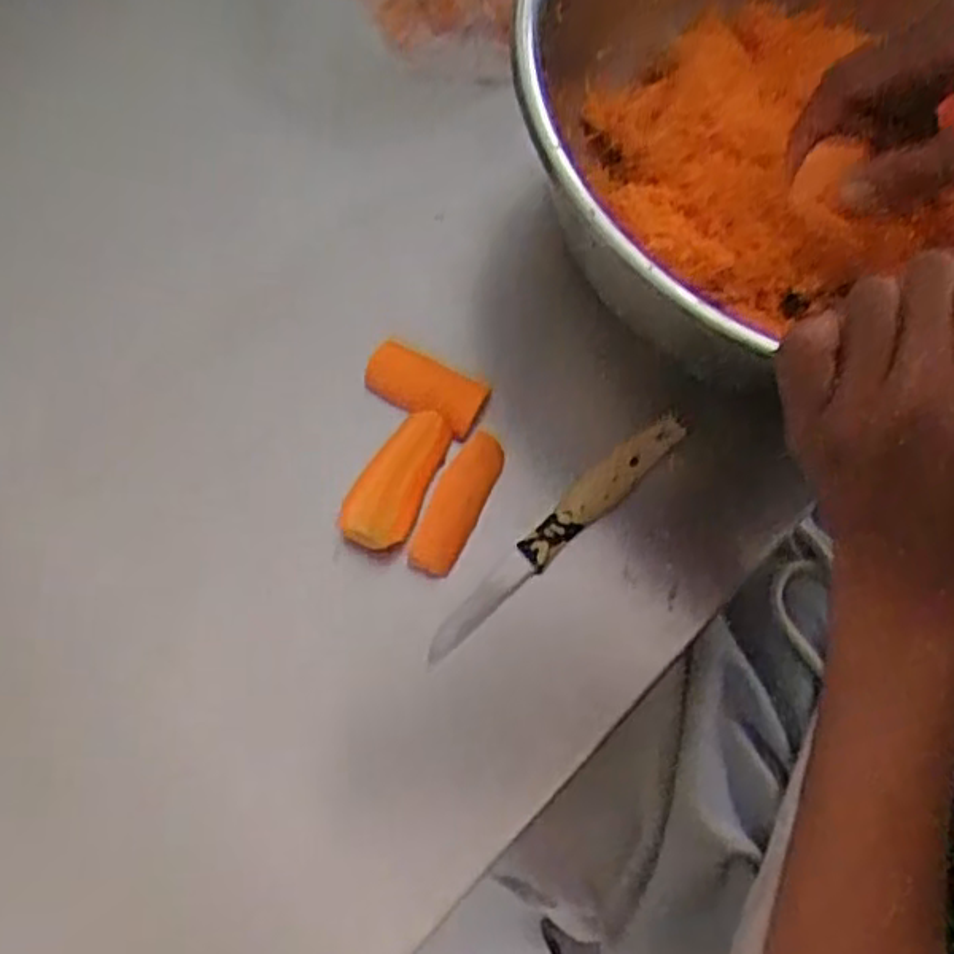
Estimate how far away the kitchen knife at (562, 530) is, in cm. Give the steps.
Opposite edges: (429, 647), (681, 422)
Physical size across the view ≈ 15.4 cm
Size in the image = sqrt((681 - 429)^2 + (647 - 422)^2) = 338 px
Focal length ≈ 970 px
Depth = focal length * physical size / size in the image = 970 * 15.4 / 338 = 44.2 cm
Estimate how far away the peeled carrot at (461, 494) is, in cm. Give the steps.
Opposite edges: (489, 432), (421, 573)
Physical size across the view ≈ 7.1 cm
Size in the image = sqrt((489 - 421)^2 + (573 - 432)^2) = 157 px
Depth = focal length * physical size / size in the image = 970 * 7.1 / 157 = 43.9 cm
